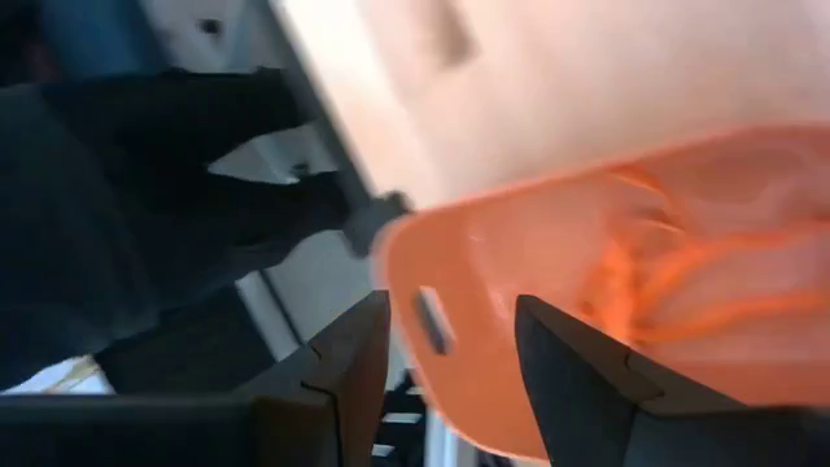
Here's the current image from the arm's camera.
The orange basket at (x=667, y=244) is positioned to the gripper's right.
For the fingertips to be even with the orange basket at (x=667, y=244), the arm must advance 5.0 centimeters.
